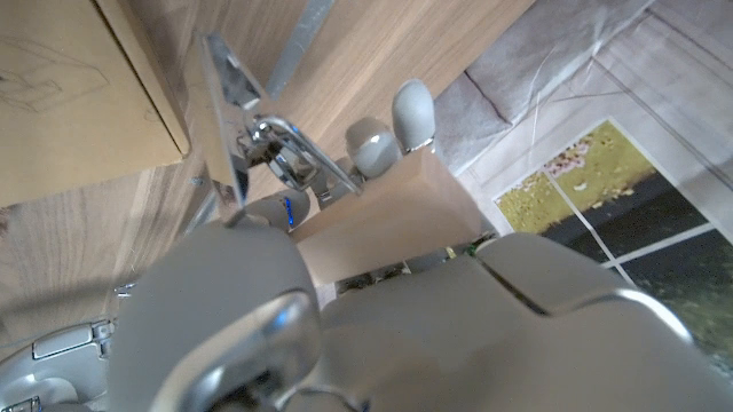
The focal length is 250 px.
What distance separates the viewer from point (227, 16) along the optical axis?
0.17 m

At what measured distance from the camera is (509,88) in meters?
0.35

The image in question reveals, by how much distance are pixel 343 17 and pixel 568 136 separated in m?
0.29

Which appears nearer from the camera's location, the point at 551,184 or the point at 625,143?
the point at 625,143

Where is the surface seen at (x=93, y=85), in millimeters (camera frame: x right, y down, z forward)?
(-110, -48, 105)

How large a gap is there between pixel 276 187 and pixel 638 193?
43.7 cm

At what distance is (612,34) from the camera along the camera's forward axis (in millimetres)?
278

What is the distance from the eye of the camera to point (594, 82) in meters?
0.29

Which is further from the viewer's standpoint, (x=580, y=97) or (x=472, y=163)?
(x=472, y=163)

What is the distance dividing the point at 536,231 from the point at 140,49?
1.342 ft

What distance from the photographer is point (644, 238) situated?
0.862 feet

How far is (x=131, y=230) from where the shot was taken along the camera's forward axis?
0.31m

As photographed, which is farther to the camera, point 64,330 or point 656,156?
point 64,330

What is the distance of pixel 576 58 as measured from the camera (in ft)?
0.98

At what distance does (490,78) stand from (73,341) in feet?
2.03

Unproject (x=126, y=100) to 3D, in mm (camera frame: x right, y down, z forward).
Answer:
(-107, -47, 116)

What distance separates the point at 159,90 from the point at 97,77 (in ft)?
0.07

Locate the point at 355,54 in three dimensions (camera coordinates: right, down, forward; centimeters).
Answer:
(-0.6, -14.3, 25.2)

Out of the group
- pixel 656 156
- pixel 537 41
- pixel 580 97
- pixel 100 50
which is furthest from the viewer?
pixel 537 41

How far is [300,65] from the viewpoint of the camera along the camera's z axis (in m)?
0.23

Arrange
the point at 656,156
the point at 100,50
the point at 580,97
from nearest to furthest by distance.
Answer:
the point at 100,50
the point at 656,156
the point at 580,97

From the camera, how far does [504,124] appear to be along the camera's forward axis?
353 mm

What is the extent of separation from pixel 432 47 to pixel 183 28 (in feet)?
0.82
